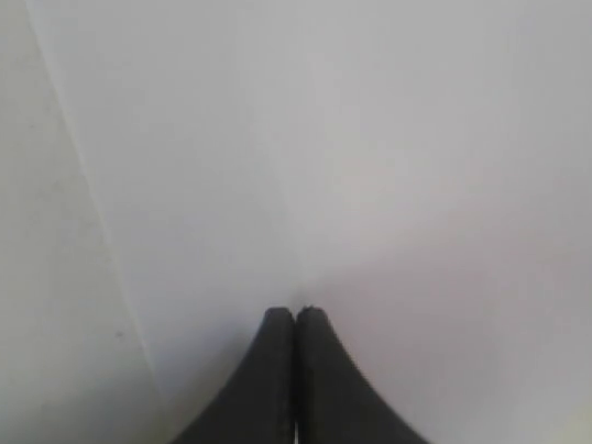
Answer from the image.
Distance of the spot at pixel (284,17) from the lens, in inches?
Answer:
Around 5.4 in.
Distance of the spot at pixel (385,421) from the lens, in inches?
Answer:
Around 3.0 in.
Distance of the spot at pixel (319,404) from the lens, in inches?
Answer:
Around 3.2 in.
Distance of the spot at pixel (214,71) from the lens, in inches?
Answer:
Around 5.0 in.
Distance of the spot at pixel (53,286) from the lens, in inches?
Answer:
Around 4.2 in.
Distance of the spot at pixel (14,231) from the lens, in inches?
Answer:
Around 4.0 in.
